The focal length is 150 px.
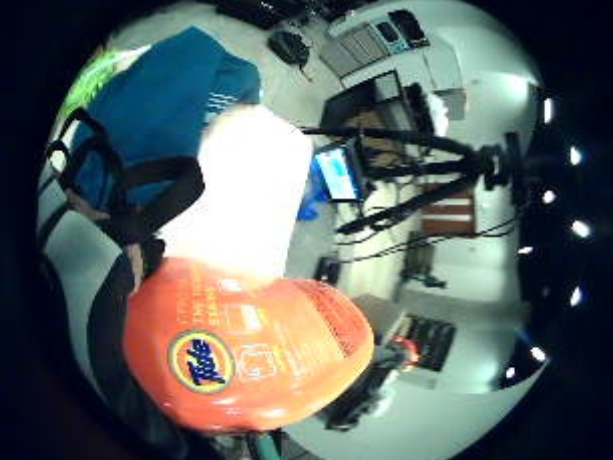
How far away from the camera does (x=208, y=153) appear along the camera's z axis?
0.178m

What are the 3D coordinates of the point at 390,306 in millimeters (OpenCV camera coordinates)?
(903, 838, 1401)

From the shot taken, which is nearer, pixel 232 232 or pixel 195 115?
pixel 195 115

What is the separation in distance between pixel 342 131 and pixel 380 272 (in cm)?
228.9

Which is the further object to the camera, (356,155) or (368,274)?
(368,274)

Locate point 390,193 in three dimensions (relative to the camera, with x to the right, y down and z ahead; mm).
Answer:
(1340, -566, 2164)

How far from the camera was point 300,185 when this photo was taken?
28.9 cm

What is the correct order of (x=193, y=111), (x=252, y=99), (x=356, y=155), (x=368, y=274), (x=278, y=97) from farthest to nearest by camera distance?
1. (x=368, y=274)
2. (x=278, y=97)
3. (x=356, y=155)
4. (x=252, y=99)
5. (x=193, y=111)

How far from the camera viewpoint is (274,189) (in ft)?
0.845

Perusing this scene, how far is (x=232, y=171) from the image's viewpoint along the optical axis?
0.208 m

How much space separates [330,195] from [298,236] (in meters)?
0.124

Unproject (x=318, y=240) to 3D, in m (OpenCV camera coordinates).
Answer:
(0.028, 0.024, 0.353)

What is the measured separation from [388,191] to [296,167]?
2.300 m

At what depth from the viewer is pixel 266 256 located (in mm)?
257

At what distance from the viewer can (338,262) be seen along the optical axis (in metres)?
0.370

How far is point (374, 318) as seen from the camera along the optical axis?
1.167 metres

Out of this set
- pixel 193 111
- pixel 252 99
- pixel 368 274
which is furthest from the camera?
pixel 368 274

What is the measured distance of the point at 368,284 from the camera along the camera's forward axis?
1922 mm

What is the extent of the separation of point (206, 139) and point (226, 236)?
14.7 cm

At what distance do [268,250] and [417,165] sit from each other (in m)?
0.376

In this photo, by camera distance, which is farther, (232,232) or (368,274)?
(368,274)

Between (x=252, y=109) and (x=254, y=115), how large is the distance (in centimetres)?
1.3

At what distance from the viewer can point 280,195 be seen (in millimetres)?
266
